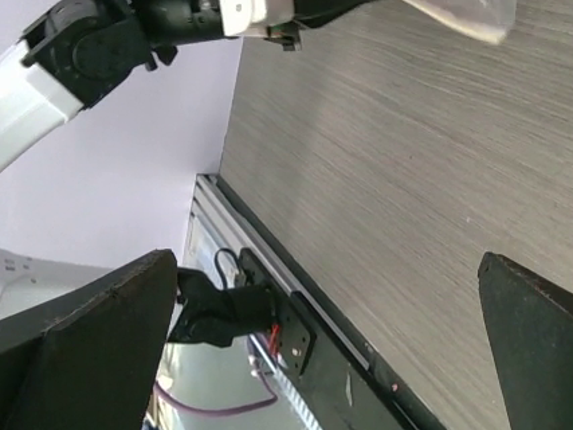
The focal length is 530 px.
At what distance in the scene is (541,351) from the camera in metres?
0.10

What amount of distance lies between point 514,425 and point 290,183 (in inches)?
21.53

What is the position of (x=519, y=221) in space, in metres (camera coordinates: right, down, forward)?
(0.172, 0.005, 0.372)

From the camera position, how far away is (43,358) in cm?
8.6

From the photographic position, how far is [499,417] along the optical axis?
397 millimetres

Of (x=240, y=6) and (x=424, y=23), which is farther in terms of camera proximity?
(x=424, y=23)

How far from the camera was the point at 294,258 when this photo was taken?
0.65 metres

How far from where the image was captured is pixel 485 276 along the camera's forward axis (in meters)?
0.14

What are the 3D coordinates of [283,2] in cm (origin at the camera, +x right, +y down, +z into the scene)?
(-0.2, -14.6, 35.5)

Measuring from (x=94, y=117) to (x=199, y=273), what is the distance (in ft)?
1.00

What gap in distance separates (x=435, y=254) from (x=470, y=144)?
0.10m

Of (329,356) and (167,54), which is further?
(329,356)

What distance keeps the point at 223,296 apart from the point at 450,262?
313 mm

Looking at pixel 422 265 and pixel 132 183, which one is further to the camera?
pixel 132 183

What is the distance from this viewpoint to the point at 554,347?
3.68 inches

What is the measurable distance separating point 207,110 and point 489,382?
0.62m

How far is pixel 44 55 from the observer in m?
0.39

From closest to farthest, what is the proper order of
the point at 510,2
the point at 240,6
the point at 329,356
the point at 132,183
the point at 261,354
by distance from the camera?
the point at 240,6
the point at 510,2
the point at 329,356
the point at 261,354
the point at 132,183

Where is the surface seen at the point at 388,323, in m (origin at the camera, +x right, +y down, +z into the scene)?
(0.099, 0.104, 0.506)

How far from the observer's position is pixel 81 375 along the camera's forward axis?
0.322 ft

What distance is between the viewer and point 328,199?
1.920 ft

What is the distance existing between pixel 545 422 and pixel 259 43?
67.2cm

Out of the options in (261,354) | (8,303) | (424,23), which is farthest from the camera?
(261,354)
